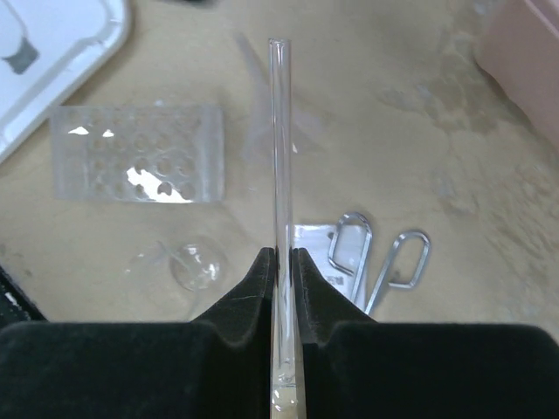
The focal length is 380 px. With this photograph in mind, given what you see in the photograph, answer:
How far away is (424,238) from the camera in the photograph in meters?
0.300

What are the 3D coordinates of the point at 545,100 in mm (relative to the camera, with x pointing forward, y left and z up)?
(225, -161, 66)

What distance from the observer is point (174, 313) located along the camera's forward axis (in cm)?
34.4

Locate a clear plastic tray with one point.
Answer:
(137, 154)

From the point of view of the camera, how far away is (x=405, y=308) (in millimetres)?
309

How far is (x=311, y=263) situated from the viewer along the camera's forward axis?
12.4cm

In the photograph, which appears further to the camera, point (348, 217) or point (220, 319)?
point (348, 217)

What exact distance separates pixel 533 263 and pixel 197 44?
0.322m

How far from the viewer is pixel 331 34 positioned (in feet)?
0.976

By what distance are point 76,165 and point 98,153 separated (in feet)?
0.081

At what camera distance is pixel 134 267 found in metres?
0.346

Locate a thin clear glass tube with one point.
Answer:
[279,131]

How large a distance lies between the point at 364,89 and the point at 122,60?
0.673 feet

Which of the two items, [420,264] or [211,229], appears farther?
[211,229]

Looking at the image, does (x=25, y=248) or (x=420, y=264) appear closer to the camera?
(x=420, y=264)

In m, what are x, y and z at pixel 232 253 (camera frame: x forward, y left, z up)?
(0.329, 0.040, -0.038)

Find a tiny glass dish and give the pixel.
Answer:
(194, 264)

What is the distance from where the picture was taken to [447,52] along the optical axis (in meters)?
0.285

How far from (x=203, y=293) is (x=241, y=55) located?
0.205 meters

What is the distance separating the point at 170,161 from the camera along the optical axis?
1.078 ft
